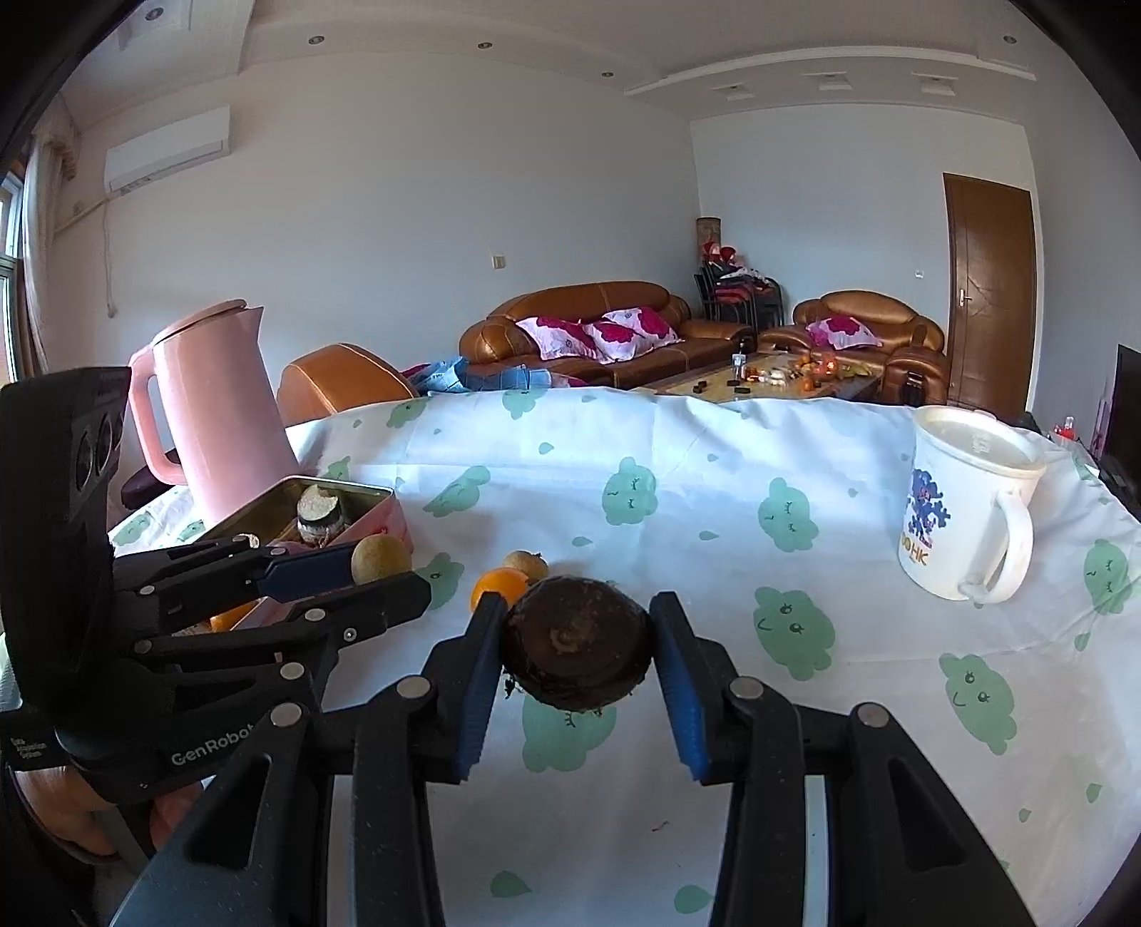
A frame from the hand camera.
Would the dark brown round fruit near <576, 645> need a longer hook than the pink jug to pull it in to the camera?
No
The arm nudges the dark brown round fruit near <576, 645> directly toward the pink jug. In which image direction does the dark brown round fruit near <576, 645> move, left or right?
Left
After a vertical flip (top swapped with bottom), which half of the image would the pink jug be in, left or right?
Left
In standard image coordinates, where y grows downward, which of the pink jug or the dark brown round fruit near <576, 645> has the larger y value?
The dark brown round fruit
